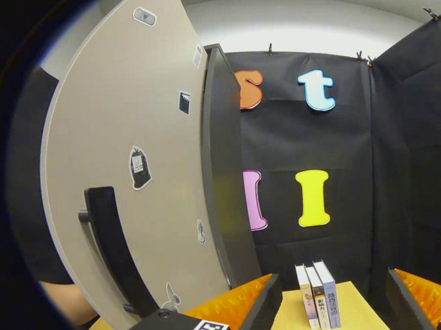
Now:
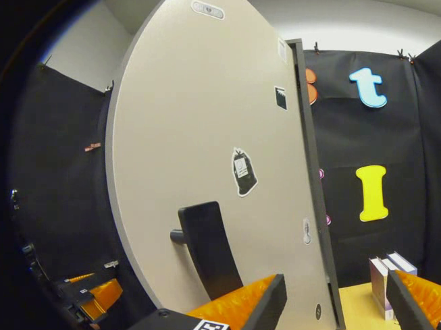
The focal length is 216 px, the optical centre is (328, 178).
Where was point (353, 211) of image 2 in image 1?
[291, 216]
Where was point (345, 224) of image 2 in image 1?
[283, 228]
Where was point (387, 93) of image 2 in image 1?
[338, 96]
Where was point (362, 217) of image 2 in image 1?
[301, 222]
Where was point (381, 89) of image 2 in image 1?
[331, 92]
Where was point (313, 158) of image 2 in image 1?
[209, 160]
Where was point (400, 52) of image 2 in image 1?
[359, 55]
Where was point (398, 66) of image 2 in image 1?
[354, 68]
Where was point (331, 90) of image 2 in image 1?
[277, 92]
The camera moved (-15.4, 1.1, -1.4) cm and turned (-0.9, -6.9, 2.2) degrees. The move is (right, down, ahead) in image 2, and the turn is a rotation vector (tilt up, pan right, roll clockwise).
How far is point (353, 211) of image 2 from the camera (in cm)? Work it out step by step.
Same point in image 1: (291, 216)
Lens distortion: too large to triangulate
Estimated depth ≈ 98.2 cm
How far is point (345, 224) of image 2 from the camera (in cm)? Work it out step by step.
Same point in image 1: (283, 228)
Lens distortion: too large to triangulate
Estimated depth ≈ 97.5 cm
